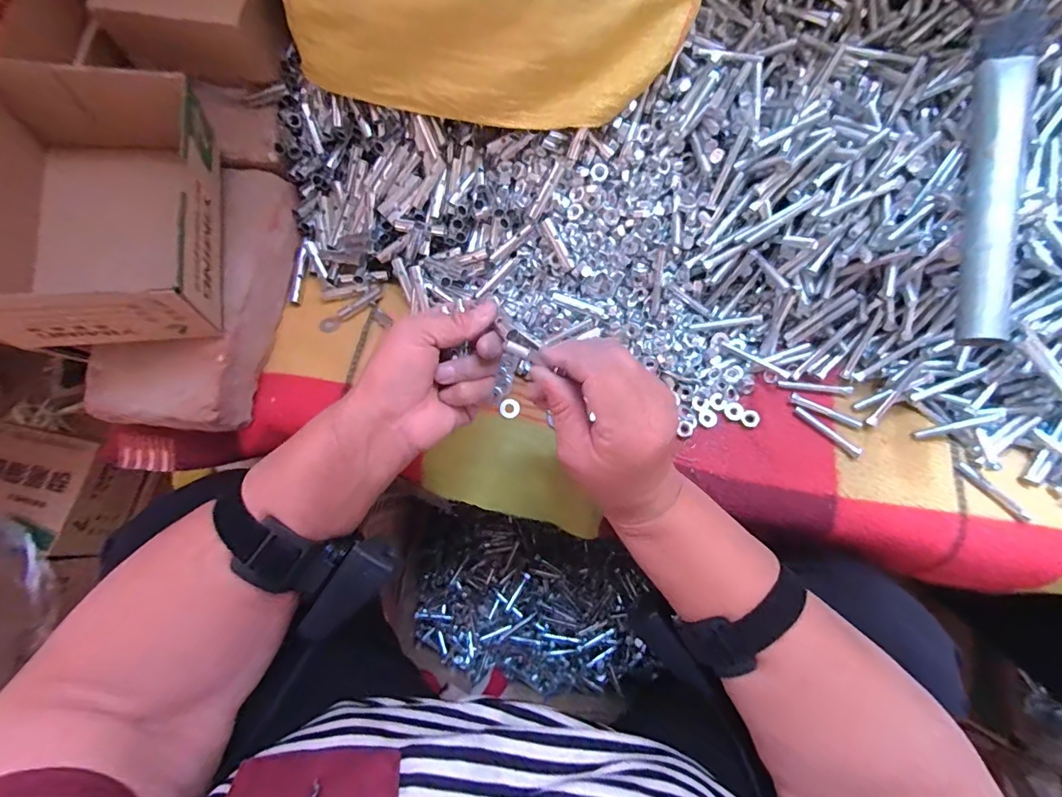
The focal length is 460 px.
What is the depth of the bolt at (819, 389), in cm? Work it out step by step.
Opposite edges: (776, 384), (853, 391)
Physical span ≈ 6.3 cm
Apparent span = √((853 − 776)² + (391 − 384)²) = 77 px
Distance = focal length × physical span / apparent span = 460 × 6.3 / 77 = 37.6 cm
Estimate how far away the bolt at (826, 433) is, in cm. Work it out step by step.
Opposite edges: (794, 409), (860, 456)
Physical span ≈ 6.4 cm
Apparent span = √((860 − 794)² + (456 − 409)²) = 81 px
Distance = focal length × physical span / apparent span = 460 × 6.4 / 81 = 36.3 cm
